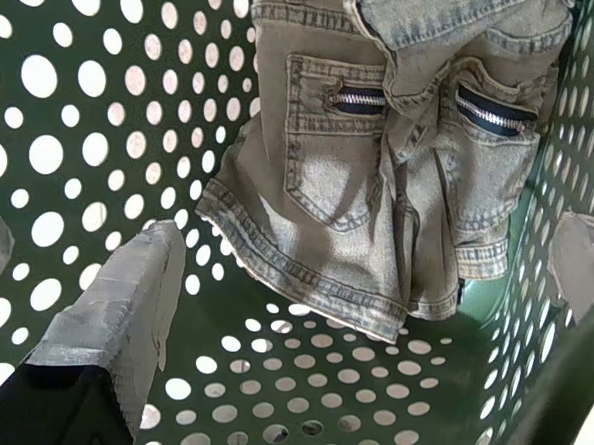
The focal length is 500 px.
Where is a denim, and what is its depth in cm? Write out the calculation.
Location: (358, 200)
Opposite edges: (261, 106), (528, 170)
Apparent size = sqrt((528 - 261)**2 + (170 - 106)**2) = 275 px
True size ~ 20.4 cm
Depth = focal length * true size / apparent size = 500 * 20.4 / 275 = 37.1 cm
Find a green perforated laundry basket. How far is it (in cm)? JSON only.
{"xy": [87, 75], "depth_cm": 23.6}
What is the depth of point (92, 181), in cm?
25.0
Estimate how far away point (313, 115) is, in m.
0.367
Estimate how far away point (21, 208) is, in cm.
21.3
